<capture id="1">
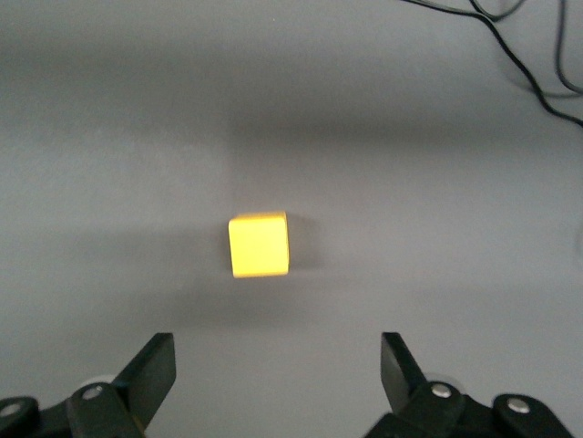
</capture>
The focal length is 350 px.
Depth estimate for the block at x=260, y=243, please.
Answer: It's roughly 31.1 cm from the lens.
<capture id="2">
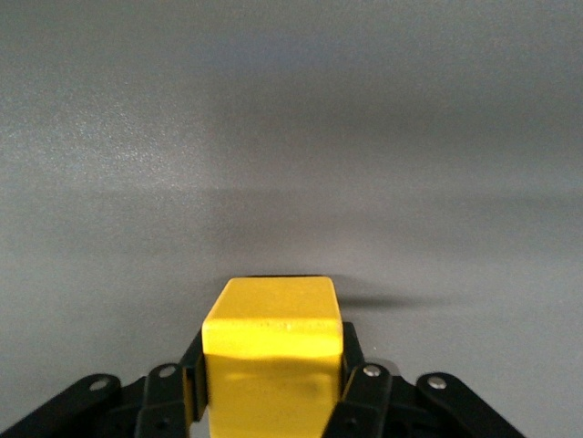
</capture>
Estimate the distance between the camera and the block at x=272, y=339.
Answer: Maybe 12.3 cm.
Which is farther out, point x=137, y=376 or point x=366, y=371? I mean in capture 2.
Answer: Probably point x=137, y=376.
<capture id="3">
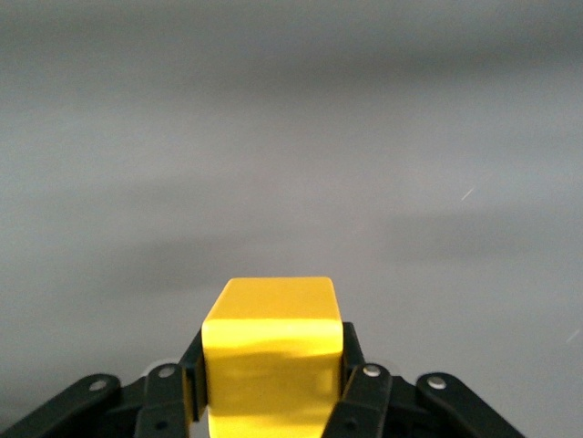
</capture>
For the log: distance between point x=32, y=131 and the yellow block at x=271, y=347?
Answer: 37.9 cm
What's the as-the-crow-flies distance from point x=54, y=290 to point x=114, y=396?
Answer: About 38.0 cm, straight-line.
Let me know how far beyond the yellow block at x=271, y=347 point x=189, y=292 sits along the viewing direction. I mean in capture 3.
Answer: Just about 29.0 cm.
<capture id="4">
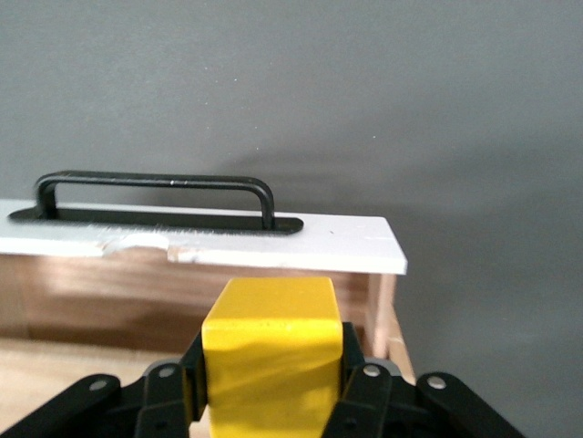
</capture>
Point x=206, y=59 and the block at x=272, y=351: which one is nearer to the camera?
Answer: The block at x=272, y=351 is the nearer one.
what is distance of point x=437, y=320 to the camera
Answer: Around 42.0 cm.
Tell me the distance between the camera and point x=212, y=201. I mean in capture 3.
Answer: It's roughly 37.9 cm from the lens.
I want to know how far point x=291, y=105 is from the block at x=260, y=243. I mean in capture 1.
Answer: Estimated: 14.1 cm.
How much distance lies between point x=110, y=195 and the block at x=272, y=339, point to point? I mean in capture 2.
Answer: I'd say 11.2 cm.
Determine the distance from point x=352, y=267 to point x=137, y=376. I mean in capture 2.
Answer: The distance is about 12.9 cm.
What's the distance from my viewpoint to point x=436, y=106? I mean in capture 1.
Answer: Estimated at 34.8 cm.
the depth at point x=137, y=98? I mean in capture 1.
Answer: Close to 34.4 cm.
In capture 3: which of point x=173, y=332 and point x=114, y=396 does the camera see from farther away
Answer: Point x=173, y=332 is deeper.
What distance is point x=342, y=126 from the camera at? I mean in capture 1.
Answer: Roughly 35.0 cm from the viewpoint.
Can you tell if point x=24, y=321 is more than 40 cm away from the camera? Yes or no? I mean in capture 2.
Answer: no
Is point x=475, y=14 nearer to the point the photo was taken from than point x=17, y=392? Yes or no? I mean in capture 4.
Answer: no
